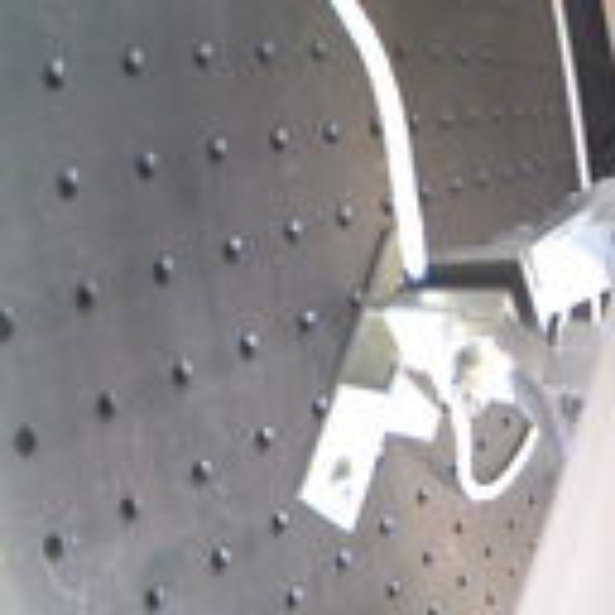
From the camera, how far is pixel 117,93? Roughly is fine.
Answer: 14 cm
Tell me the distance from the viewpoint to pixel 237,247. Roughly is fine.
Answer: 16 cm
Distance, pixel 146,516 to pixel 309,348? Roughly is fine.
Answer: 7 cm
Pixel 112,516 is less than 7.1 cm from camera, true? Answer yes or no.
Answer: no
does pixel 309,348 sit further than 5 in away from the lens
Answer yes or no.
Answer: yes
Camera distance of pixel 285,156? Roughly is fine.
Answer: 17 cm
